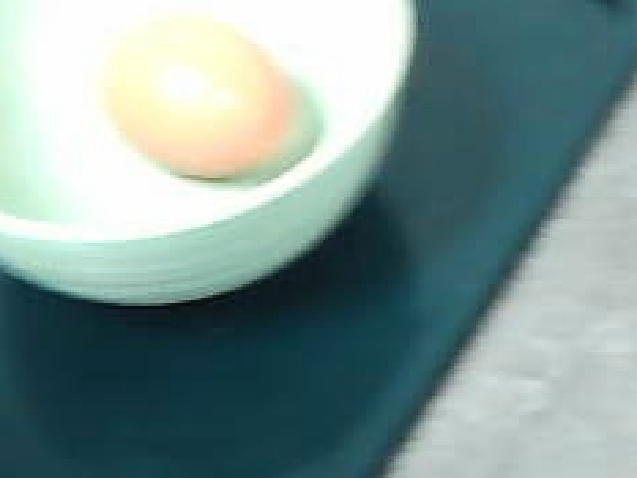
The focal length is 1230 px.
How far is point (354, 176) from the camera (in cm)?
30.1
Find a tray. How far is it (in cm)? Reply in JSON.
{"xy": [151, 473], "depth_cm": 30.6}
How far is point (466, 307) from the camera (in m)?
0.32
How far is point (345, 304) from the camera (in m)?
0.33
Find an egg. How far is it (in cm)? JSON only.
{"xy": [200, 99], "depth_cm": 32.7}
